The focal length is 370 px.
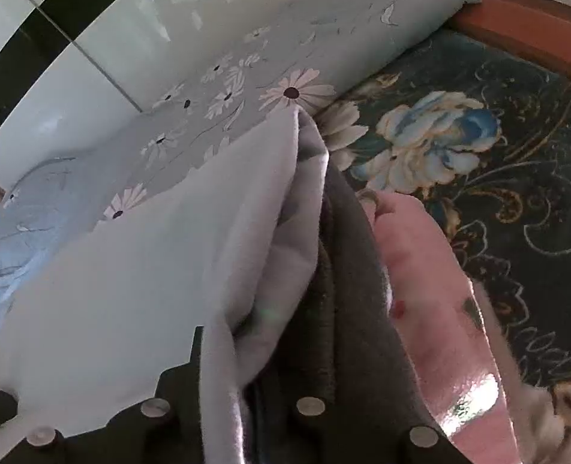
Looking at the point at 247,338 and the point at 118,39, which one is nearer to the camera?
the point at 247,338

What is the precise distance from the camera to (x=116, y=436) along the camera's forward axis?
2.55 inches

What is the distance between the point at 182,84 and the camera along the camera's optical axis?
1.450 meters

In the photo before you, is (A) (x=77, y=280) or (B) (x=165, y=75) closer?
(A) (x=77, y=280)

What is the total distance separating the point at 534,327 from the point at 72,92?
82.29 inches

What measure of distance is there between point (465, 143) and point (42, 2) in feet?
6.472

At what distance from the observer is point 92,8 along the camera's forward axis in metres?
1.403

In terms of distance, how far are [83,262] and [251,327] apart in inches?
5.34

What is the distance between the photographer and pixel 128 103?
1762mm

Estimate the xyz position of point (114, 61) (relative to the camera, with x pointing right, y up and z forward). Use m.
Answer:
(-0.851, 0.895, 1.607)

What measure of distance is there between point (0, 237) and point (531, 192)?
65.53 inches

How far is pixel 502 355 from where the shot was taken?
237 mm

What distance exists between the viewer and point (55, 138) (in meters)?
1.745

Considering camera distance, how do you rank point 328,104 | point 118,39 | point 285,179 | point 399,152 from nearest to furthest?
point 285,179, point 399,152, point 328,104, point 118,39

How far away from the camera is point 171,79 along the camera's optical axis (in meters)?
1.745

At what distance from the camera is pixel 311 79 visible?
2.032ft

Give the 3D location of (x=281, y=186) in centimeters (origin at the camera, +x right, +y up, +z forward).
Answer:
(-0.1, 1.4, 11.2)
